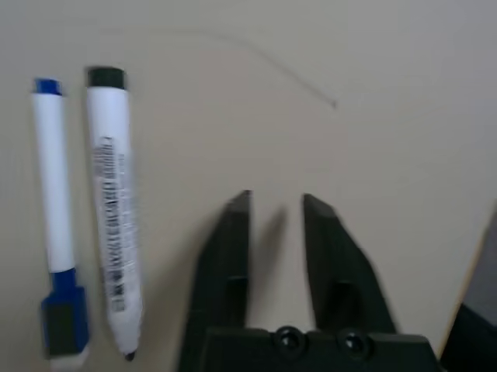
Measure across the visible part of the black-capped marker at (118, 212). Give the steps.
Actual size ≈ 1.6 cm
Endpoints: (96, 214), (136, 211)
Size in pixels = √((136 - 96)² + (214 - 211)²) = 40 px
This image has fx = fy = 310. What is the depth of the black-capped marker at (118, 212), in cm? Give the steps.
Distance = focal length × actual size / size in pixels = 310 × 1.6 / 40 = 12.4 cm
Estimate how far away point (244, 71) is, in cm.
12.9
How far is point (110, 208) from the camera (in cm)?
12.4
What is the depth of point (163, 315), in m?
0.136
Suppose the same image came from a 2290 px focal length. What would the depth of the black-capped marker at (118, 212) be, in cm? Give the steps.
Distance = focal length × actual size / size in pixels = 2290 × 1.6 / 40 = 91.6 cm
